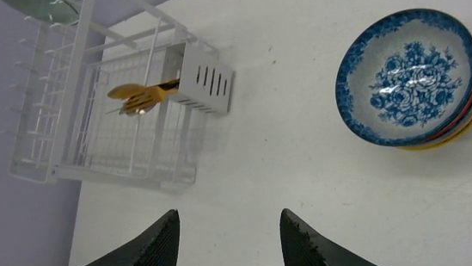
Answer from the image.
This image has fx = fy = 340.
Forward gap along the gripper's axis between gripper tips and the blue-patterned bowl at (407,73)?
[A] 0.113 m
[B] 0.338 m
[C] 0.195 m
C
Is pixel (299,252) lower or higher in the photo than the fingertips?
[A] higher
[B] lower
B
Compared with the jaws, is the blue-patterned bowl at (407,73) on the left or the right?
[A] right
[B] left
A
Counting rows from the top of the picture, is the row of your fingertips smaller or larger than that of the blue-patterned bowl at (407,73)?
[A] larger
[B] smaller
A
